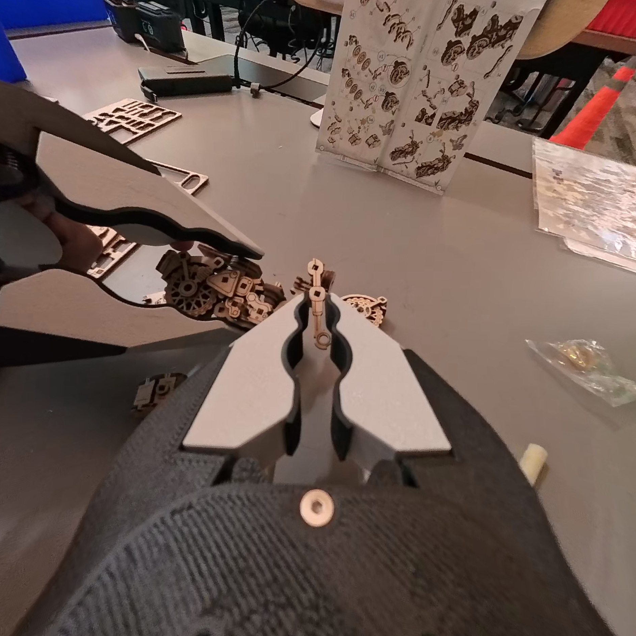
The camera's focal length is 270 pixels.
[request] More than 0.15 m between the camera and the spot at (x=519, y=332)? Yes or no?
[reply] Yes
